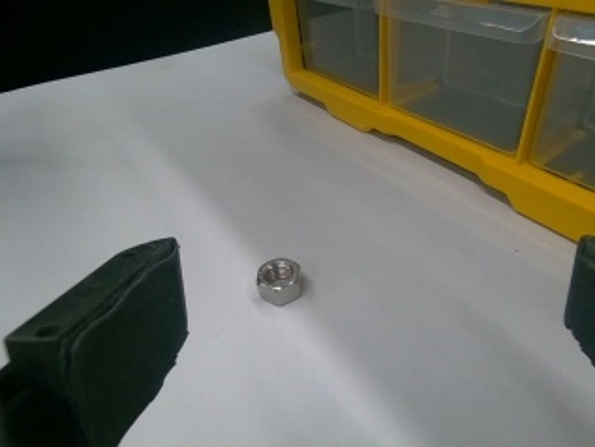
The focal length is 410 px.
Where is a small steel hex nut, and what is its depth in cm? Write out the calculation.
Position in the image: (276, 275)
Edge pixels: (279, 258), (279, 305)
Size in pixels = 305 - 258 = 47 px
Actual size: about 2.4 cm
Distance = focal length * actual size / size in pixels = 410 * 2.4 / 47 = 20.9 cm
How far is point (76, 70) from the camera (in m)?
0.525
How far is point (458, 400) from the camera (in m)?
0.159
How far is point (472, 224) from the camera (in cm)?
24.1
